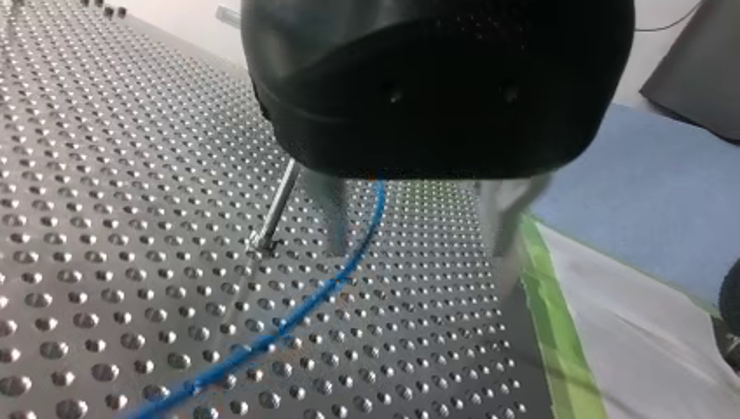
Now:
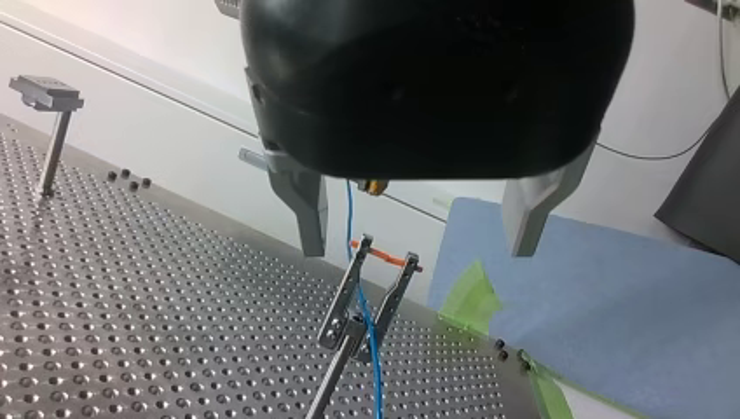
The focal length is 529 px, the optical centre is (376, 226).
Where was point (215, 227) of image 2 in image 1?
[196, 58]
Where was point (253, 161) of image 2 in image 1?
[232, 21]
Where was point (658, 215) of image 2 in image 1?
[643, 91]
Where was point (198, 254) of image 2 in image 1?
[179, 73]
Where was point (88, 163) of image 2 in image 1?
out of view
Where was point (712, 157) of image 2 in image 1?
[702, 31]
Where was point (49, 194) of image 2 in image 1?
[23, 5]
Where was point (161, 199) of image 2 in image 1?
[138, 28]
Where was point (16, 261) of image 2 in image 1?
out of view
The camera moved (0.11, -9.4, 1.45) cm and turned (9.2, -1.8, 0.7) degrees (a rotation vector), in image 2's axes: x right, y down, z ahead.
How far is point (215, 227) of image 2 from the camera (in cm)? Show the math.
Same point in image 1: (196, 58)
Lens distortion: small
With the camera's turn undone = (196, 58) rotated by (-9.2, 1.8, -0.7) degrees = (219, 151)
Shift in y = 151 - 227 = -76 px
Pixels from centre = 151 - 226 = -75 px
Depth = (focal length · move down - pixels from centre · move ahead) / shift = (529 · (-9.4) - (-75) · 1.45) / (-76) = (-4972.6 - (-108.75)) / (-76) = -4863.85 / (-76) = 64.0 cm
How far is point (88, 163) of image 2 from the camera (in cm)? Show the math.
Same point in image 1: out of view, so can't triangulate
Depth by eye ≈ 66.6 cm
